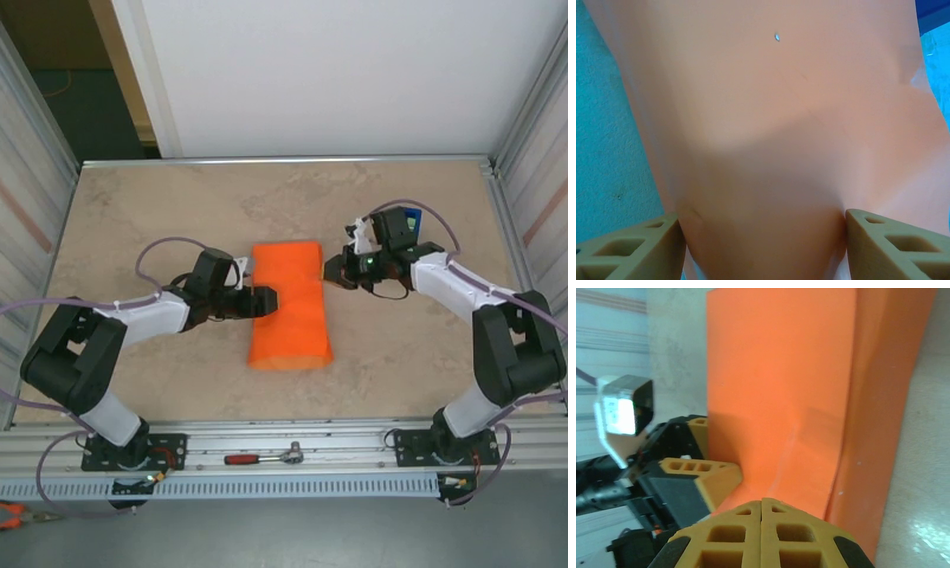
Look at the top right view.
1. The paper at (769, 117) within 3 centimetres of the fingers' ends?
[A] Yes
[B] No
B
